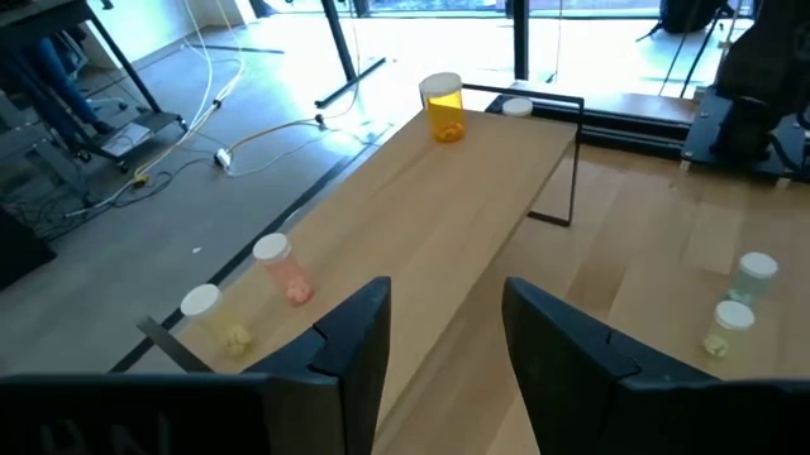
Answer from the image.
Checking the yellowish bottle at x=439, y=87 against the pink bottle at x=274, y=257, the one with less depth is the pink bottle.
From one end to the other, the yellowish bottle at x=439, y=87 is roughly 0.074 m.
The yellowish bottle at x=439, y=87 is roughly 0.039 m across.
The depth of the white cap at x=732, y=314 is 0.350 m.
